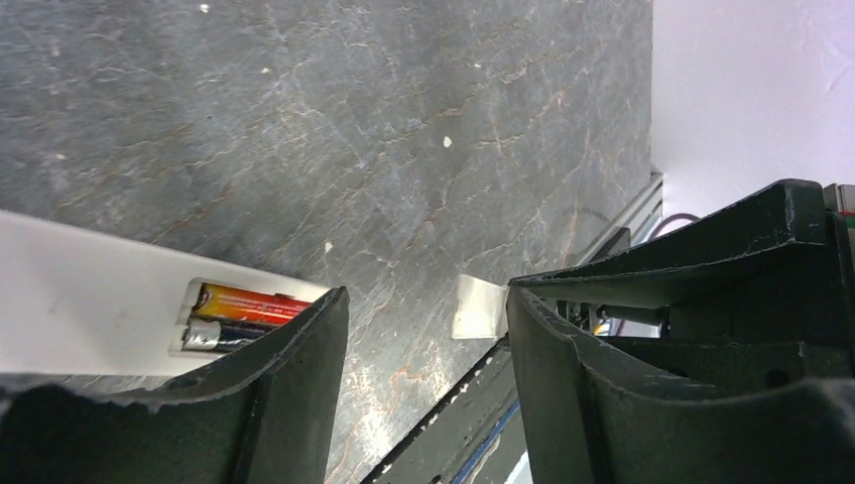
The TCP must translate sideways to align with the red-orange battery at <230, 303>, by 0.06 m left.
